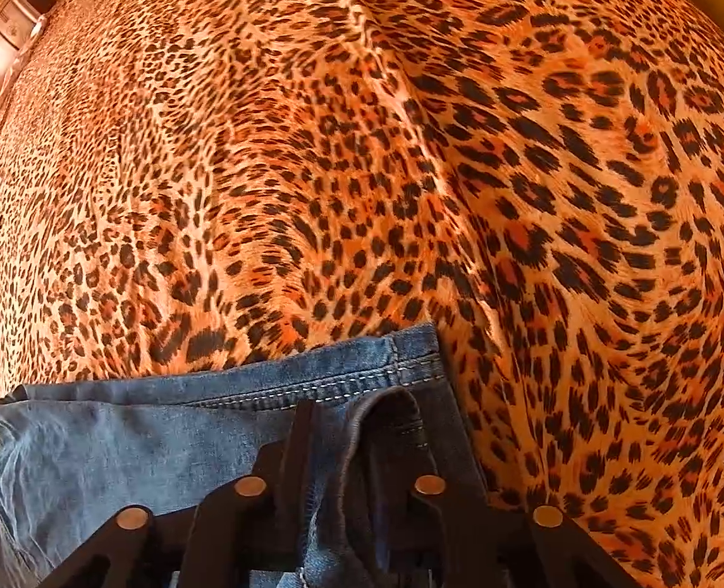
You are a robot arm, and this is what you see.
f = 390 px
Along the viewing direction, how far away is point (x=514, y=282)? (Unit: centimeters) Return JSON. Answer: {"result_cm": 14.1}
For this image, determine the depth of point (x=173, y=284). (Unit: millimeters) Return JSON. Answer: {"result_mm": 193}
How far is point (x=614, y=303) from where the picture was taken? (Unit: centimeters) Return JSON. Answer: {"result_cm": 12.6}
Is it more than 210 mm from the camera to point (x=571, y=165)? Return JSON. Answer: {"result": false}
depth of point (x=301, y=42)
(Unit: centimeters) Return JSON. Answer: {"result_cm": 21.1}
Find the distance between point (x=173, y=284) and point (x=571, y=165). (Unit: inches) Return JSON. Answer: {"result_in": 8.1}
